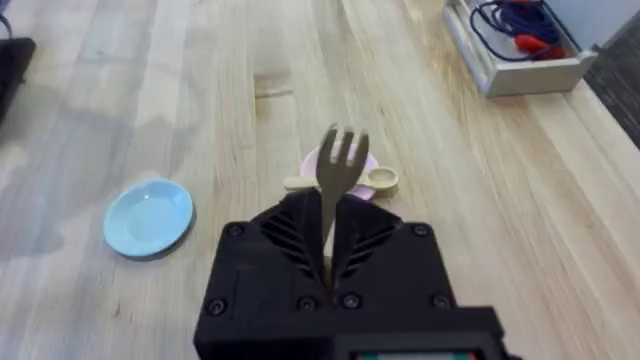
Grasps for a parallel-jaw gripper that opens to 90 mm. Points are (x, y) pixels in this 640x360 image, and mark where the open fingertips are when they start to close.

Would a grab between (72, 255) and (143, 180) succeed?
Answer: No

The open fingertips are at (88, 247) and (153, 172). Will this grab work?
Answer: No

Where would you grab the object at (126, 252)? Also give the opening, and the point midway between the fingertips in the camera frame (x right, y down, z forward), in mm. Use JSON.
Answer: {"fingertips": [[108, 252], [192, 190]], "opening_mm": 90, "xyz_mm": [-161, 43, 344]}

